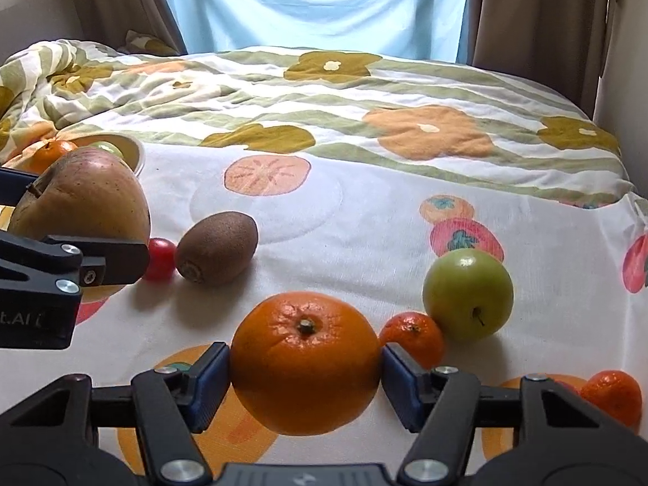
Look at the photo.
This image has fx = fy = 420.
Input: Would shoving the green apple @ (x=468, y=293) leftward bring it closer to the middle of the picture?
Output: yes
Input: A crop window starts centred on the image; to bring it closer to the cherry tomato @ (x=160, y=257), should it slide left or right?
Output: left
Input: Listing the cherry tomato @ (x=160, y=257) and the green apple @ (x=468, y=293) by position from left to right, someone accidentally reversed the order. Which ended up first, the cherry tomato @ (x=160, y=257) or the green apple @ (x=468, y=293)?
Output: the green apple
